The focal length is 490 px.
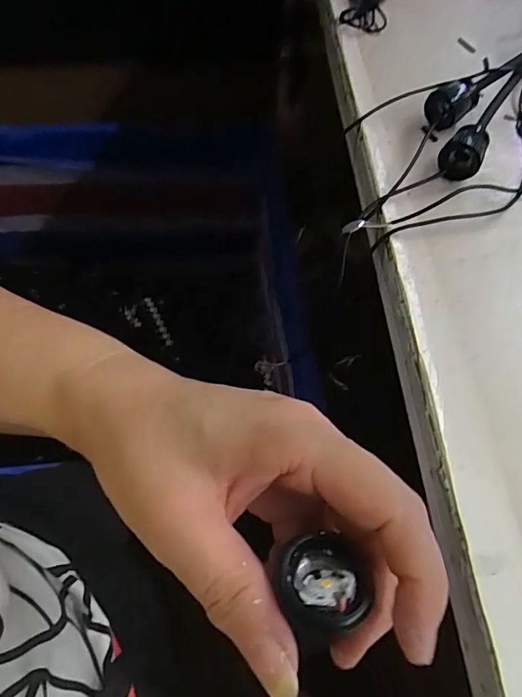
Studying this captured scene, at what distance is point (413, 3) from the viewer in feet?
1.525

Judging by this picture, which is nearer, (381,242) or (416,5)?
(381,242)

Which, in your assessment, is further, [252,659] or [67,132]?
[67,132]

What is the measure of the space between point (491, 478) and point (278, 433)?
0.162 meters

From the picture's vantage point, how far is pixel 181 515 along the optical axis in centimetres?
13.8

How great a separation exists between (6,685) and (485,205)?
370mm

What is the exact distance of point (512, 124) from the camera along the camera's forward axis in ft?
1.273

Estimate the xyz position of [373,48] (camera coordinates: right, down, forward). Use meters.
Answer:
(0.103, -0.273, 0.451)

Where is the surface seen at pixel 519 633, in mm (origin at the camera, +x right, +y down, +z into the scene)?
(108, 119, 207)

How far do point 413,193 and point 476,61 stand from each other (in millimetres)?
187

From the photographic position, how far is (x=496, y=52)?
0.441 meters

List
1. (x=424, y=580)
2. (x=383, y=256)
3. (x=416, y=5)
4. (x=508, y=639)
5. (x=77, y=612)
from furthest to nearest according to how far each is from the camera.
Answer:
(x=416, y=5) → (x=383, y=256) → (x=77, y=612) → (x=508, y=639) → (x=424, y=580)

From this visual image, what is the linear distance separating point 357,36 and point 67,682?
519mm

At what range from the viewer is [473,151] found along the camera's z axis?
1.093 ft

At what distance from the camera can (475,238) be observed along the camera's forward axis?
0.319m

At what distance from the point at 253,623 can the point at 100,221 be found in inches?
38.49

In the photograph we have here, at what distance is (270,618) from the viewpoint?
135mm

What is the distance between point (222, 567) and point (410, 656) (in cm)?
5.4

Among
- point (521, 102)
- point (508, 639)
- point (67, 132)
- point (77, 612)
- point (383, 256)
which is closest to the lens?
point (508, 639)

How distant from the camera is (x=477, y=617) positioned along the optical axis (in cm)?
21.1

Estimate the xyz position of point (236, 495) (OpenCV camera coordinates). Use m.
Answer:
(-0.007, 0.044, 0.148)

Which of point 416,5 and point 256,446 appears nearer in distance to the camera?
point 256,446

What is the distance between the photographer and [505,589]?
214mm
